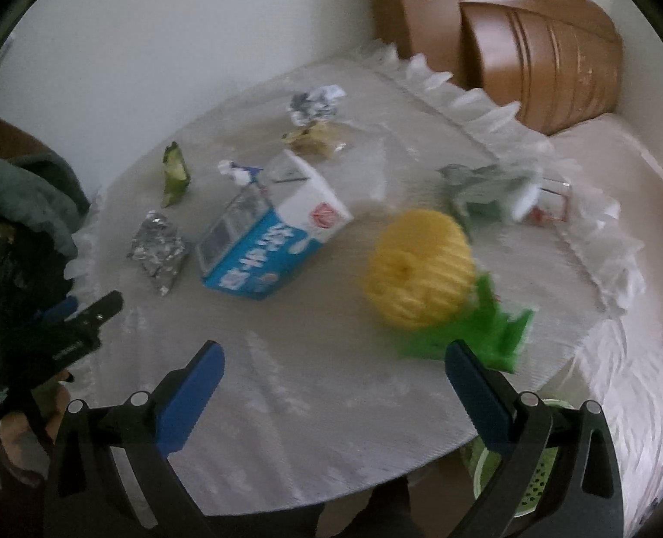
Figure out whether the point at [350, 369] or the point at [204, 83] is nearer the camera.
=> The point at [350, 369] is nearer the lens.
Could you figure out which of the point at [149, 183] and the point at [155, 243] is farther away?
=> The point at [149, 183] is further.
whether the point at [403, 266] is farther from the viewer than the point at [510, 396]
=> Yes.
What is the true 3D distance from the point at [504, 298] to the point at [350, 369]?
=> Around 13.2 cm.
